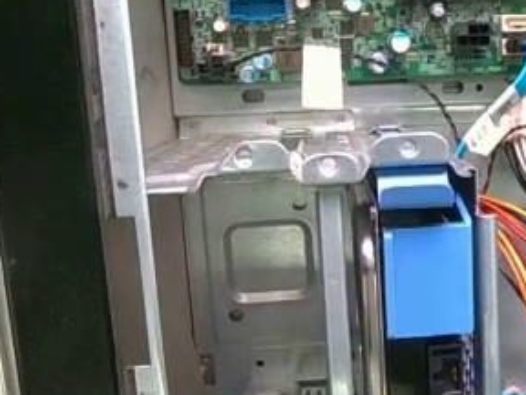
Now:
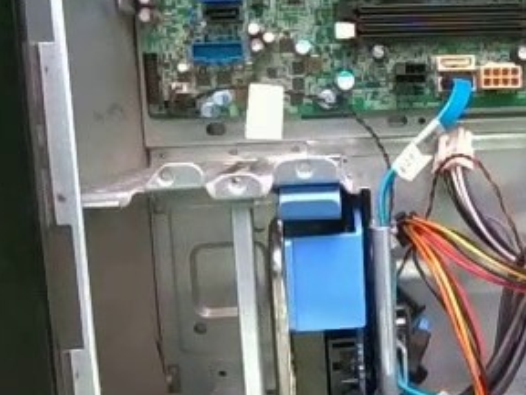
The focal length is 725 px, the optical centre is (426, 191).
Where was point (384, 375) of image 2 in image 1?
[487, 385]
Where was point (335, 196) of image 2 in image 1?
[443, 180]
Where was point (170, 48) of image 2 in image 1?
[203, 4]
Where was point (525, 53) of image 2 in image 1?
out of view
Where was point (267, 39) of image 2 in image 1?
out of view
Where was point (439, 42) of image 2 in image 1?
[502, 0]
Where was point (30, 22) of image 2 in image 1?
out of view
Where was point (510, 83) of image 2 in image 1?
out of view
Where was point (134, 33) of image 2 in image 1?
out of view
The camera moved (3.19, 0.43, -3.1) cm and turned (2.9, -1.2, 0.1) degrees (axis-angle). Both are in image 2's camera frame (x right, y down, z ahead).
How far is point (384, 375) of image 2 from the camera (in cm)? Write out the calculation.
Match in image 1: (487, 385)
Lens distortion: small
Corrected for the turn = (487, 385) rotated by (-2.9, 1.2, -0.1) degrees = (504, 425)
Disparity in x = 504 - 384 = 120 px
Pixels from centre = 504 - 426 = 78 px
Depth = (focal length * move right - pixels from centre * move ahead) / disparity = (725 * 3.19 - 78 * (-3.1)) / 120 = (2312.75 - (-241.8)) / 120 = 2554.55 / 120 = 21.3 cm
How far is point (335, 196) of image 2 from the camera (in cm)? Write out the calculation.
Match in image 1: (443, 180)
Lens distortion: small
Corrected for the turn = (443, 180) rotated by (-2.9, 1.2, -0.1) degrees = (458, 217)
Disparity in x = 458 - 335 = 123 px
Pixels from centre = 458 - 426 = 32 px
Depth = (focal length * move right - pixels from centre * move ahead) / disparity = (725 * 3.19 - 32 * (-3.1)) / 123 = (2312.75 - (-99.2)) / 123 = 2411.95 / 123 = 19.6 cm
